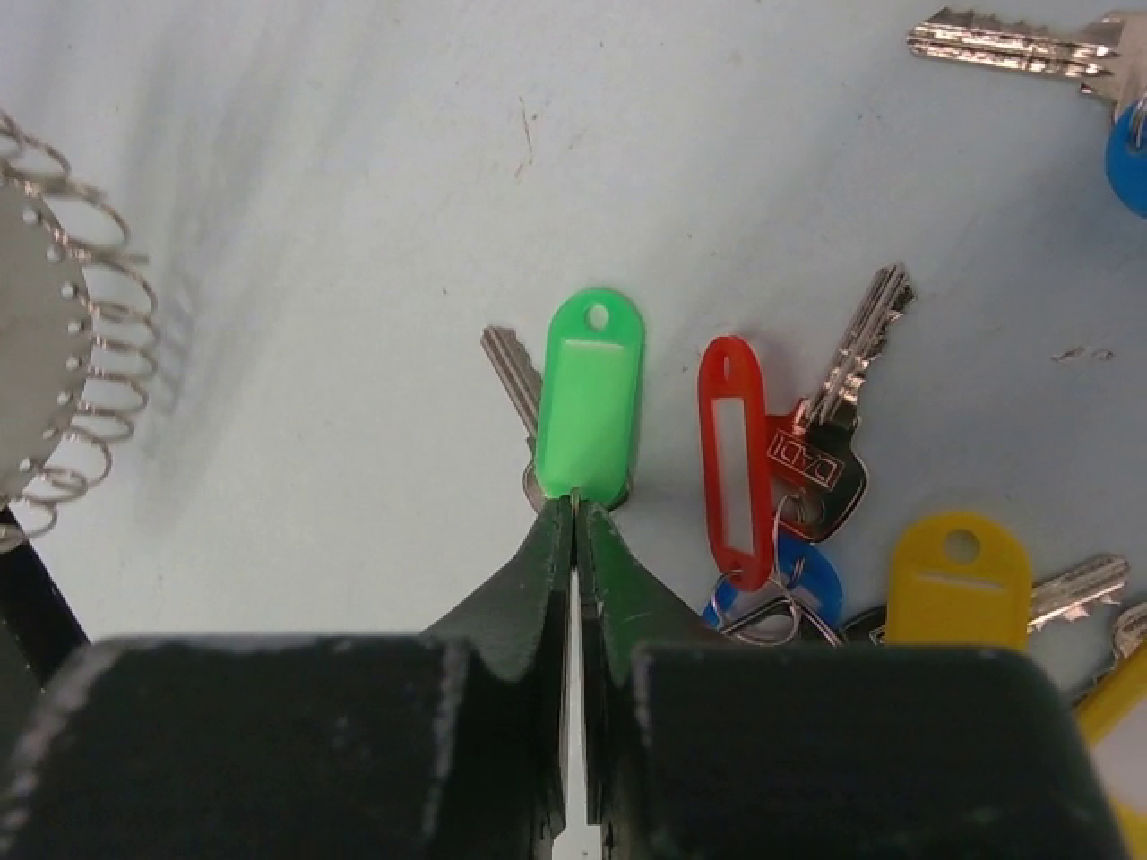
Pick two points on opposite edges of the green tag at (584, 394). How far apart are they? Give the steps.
Physical size ≈ 2.2 cm
Opposite edges: (541, 390), (636, 400)
Size in pixels = √((636 - 541)² + (400 - 390)²) = 96 px
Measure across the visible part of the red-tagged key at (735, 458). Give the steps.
Physical size ≈ 4.9 cm
Opposite edges: (727, 335), (744, 589)
Size in pixels = √((744 - 727)² + (589 - 335)²) = 255 px
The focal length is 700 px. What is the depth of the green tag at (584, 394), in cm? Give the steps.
Depth = focal length · physical size / size in pixels = 700 · 2.2 / 96 = 16.0 cm
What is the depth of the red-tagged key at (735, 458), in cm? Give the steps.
Depth = focal length · physical size / size in pixels = 700 · 4.9 / 255 = 13.5 cm
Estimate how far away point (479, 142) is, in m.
0.166
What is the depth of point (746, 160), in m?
0.137
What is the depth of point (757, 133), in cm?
13.6
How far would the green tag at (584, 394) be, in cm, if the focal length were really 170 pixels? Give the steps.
Depth = focal length · physical size / size in pixels = 170 · 2.2 / 96 = 3.9 cm
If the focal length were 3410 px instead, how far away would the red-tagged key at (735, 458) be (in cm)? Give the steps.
Depth = focal length · physical size / size in pixels = 3410 · 4.9 / 255 = 65.5 cm
